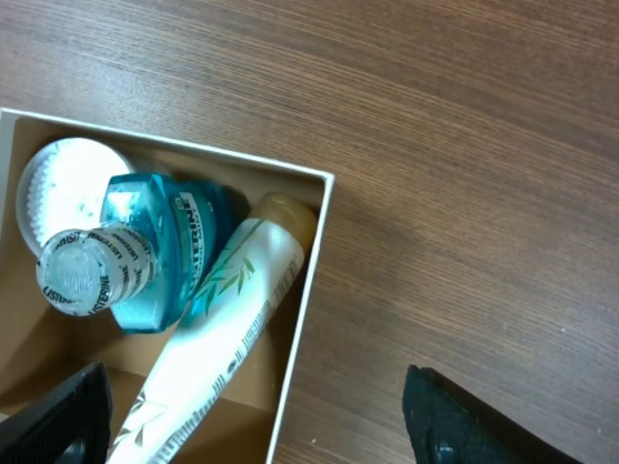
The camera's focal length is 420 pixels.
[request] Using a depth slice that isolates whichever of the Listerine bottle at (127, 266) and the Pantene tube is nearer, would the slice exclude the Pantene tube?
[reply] yes
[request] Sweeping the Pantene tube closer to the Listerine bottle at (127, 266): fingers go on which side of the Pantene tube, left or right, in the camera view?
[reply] right
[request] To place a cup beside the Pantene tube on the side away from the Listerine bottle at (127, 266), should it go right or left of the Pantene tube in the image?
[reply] right
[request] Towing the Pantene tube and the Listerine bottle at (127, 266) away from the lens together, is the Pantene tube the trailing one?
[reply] no
